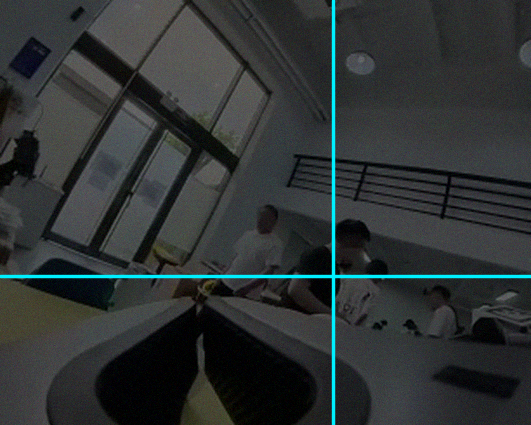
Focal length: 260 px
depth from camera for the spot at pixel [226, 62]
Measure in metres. 4.38 meters
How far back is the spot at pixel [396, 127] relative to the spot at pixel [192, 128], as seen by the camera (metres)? 0.93 meters
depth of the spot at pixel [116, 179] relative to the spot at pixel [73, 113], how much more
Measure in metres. 0.71 meters
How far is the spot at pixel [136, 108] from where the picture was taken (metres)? 3.28 meters
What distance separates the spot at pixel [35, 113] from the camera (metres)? 1.95 meters
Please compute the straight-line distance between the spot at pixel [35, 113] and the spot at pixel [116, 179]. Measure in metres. 1.52 meters
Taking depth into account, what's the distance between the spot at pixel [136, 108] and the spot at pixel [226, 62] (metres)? 2.07 meters
